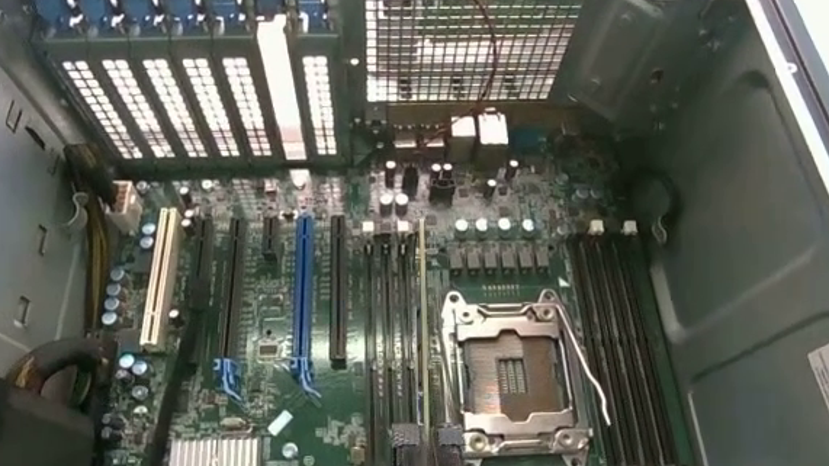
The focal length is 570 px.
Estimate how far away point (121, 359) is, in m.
0.311
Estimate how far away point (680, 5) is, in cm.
26.1
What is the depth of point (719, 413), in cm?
28.3
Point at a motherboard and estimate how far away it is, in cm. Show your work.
Pixel: (471, 296)
Edges: (116, 368), (659, 328)
Apparent size = √((659 − 116)² + (368 − 328)²) = 544 px
Actual size ≈ 30.8 cm
Distance = focal length × actual size / apparent size = 570 × 30.8 / 544 = 32.3 cm
